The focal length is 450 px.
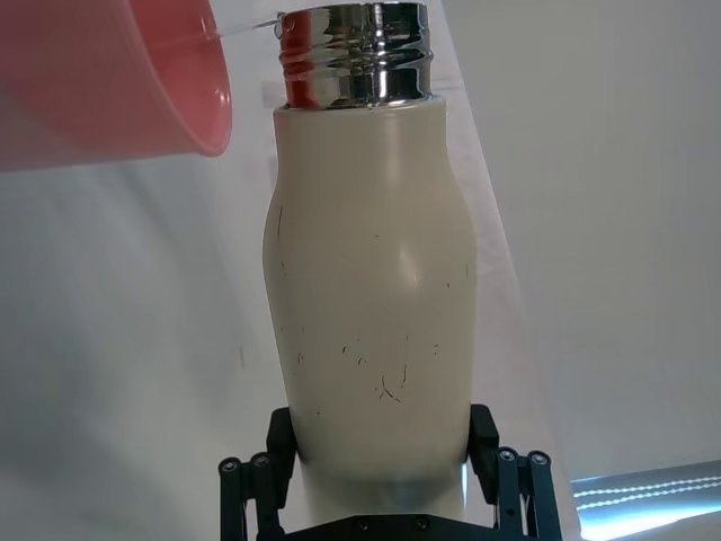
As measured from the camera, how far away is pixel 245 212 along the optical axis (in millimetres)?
460

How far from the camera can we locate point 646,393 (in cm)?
71.7

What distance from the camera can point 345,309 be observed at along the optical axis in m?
0.118

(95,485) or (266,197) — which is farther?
(266,197)

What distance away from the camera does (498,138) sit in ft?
2.356

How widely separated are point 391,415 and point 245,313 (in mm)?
289

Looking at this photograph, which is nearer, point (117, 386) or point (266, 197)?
point (117, 386)

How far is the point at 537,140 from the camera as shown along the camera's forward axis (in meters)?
0.714

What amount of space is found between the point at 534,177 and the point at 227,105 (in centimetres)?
66.4

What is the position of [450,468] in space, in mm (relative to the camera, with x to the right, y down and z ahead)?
(29, 64, 149)

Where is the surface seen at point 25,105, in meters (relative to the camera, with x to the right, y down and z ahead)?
(-0.076, -0.039, 0.098)

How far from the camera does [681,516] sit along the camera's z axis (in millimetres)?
698

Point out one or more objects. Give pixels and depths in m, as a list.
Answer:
- thermos (372, 306): 0.116 m
- cup lid (114, 79): 0.092 m

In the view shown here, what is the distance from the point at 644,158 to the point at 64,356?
807 millimetres

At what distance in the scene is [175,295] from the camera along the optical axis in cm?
26.7

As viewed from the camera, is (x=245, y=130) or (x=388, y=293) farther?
(x=245, y=130)

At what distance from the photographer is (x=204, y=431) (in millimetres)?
275

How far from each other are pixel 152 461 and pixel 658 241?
0.773 m
